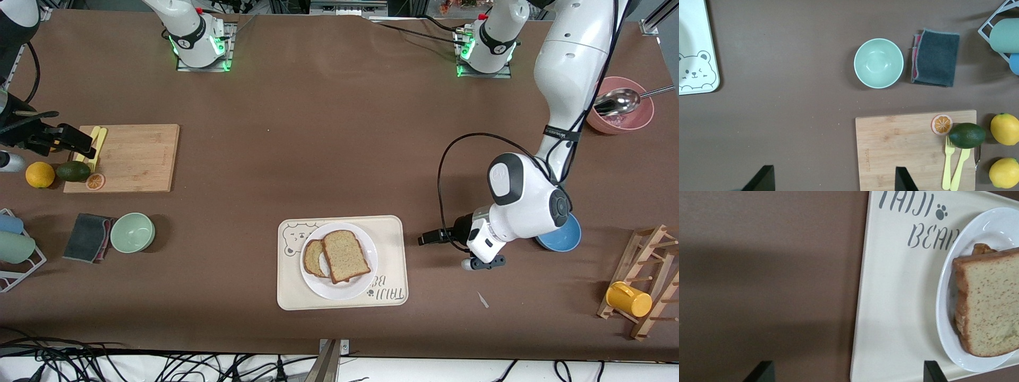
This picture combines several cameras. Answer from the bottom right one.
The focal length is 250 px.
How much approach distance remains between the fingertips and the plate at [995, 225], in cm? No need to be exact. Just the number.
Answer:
18
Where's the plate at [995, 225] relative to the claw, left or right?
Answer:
right
